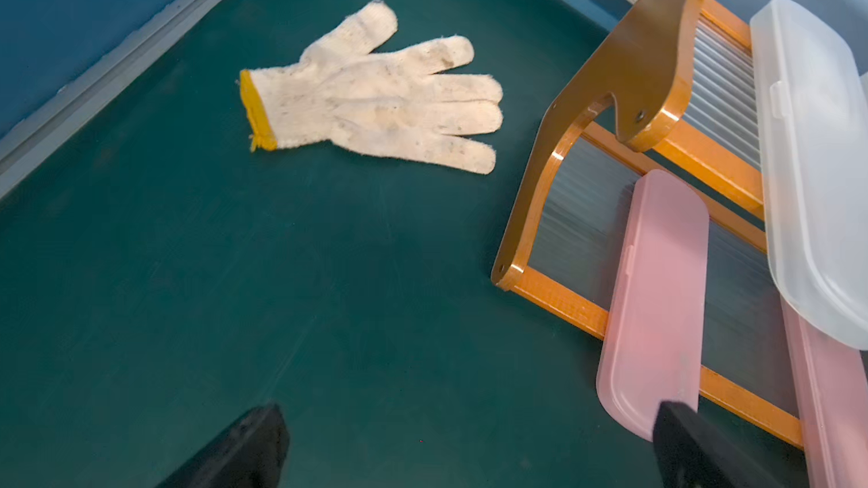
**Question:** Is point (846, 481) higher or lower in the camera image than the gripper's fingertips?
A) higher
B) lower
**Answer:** B

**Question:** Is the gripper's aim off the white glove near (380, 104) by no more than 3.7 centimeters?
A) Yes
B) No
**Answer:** B

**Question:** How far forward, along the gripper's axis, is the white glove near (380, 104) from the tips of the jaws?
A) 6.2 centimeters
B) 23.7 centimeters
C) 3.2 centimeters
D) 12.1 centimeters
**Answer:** B

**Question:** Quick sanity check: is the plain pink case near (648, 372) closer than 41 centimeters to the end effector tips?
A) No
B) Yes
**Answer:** B

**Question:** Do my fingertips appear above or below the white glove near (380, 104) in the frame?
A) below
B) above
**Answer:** A

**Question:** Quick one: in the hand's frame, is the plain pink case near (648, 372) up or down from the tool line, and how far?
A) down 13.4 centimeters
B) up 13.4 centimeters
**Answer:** A

